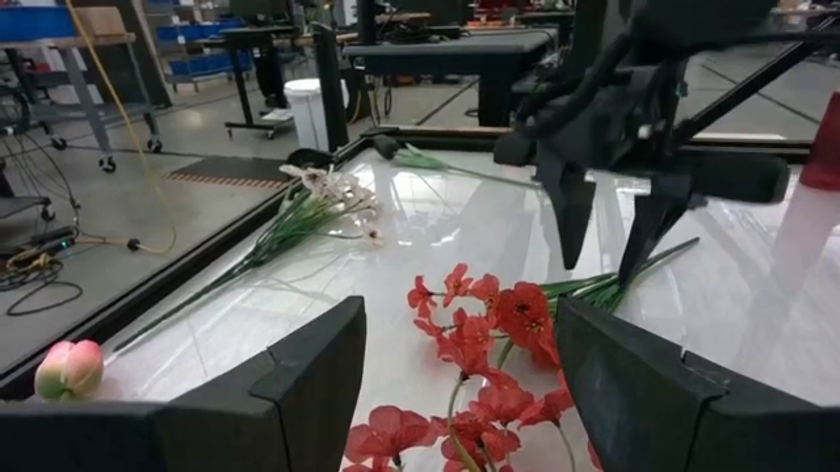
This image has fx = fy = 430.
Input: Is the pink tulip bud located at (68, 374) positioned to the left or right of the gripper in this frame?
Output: left
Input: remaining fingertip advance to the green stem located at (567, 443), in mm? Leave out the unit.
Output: 91
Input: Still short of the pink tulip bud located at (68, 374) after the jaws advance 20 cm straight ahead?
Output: no
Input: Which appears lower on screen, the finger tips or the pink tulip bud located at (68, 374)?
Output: the pink tulip bud located at (68, 374)
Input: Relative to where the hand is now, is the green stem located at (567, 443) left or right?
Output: right
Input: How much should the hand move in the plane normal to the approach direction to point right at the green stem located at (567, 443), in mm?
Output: right 72 and down 136
